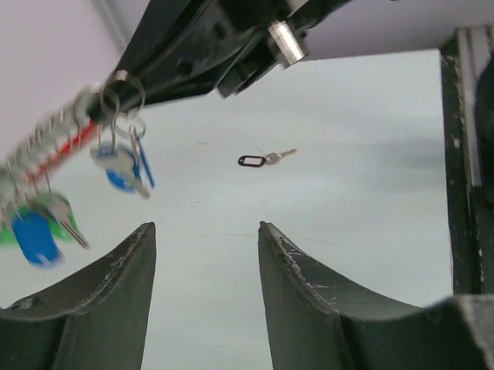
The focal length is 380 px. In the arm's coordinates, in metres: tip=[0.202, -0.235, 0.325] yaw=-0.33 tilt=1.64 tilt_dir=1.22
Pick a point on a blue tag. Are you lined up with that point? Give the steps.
Blue tag: pixel (30, 225)
Spot straight below the gripper: below the image
Gap right in the image ≈ -0.126 m
Gap up in the image ≈ 0.052 m
Image right, in the arm's axes = (cos(yaw), sin(yaw)) = (cos(-0.33), sin(-0.33)) = (0.946, -0.324)
Image up, in the arm's axes = (-sin(yaw), cos(yaw)) = (0.324, 0.946)
Move = gap right * image right + gap up * image up = -0.126 * (0.946, -0.324) + 0.052 * (0.324, 0.946) = (-0.102, 0.090) m
Goal = tip + move = (0.202, -0.235) + (-0.102, 0.090) = (0.100, -0.145) m
Distance to move = sqrt((-0.102)^2 + 0.090^2) = 0.136 m
Lined up (within 0.02 m)? 0.136 >= 0.02, so no
